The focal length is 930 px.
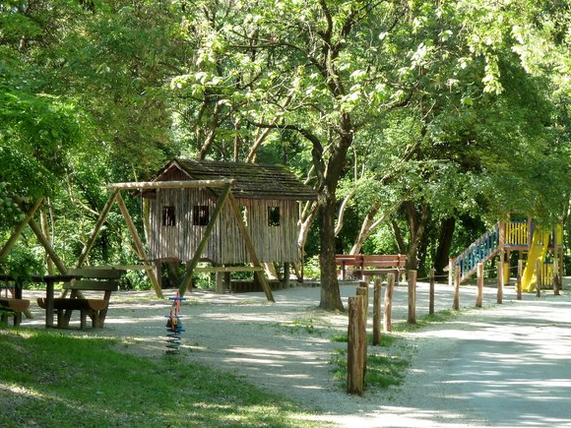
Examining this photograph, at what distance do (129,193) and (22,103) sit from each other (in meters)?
25.3

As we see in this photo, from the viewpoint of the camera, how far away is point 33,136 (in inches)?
518

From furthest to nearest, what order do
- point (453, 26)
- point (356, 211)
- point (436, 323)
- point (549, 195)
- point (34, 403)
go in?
point (356, 211)
point (549, 195)
point (453, 26)
point (436, 323)
point (34, 403)

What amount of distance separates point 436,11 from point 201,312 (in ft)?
29.5

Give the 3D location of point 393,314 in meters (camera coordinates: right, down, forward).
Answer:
(2.80, 2.61, 24.09)

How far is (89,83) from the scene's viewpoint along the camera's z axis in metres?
24.3

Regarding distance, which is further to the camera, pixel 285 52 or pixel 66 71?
pixel 285 52

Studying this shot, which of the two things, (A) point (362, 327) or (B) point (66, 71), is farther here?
(B) point (66, 71)

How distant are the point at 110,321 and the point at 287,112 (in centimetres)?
590

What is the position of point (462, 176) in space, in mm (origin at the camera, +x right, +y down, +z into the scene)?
(6147, -1301, 32150)

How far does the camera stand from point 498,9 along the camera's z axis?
67.4ft

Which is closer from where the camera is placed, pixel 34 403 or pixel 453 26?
pixel 34 403

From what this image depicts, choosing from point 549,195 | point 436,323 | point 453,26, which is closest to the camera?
point 436,323

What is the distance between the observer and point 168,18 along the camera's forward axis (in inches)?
1054

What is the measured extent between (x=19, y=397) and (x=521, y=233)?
31.6 m

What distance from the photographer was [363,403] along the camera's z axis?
37.5 ft

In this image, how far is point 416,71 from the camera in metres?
27.4

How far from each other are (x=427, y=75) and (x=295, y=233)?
29.3ft

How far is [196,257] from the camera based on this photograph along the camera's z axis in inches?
895

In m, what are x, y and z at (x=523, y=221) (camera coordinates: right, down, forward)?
(9.89, 0.33, 38.39)

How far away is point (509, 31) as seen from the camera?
29.8 meters

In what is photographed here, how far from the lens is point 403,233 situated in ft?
170

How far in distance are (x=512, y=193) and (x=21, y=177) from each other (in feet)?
72.1
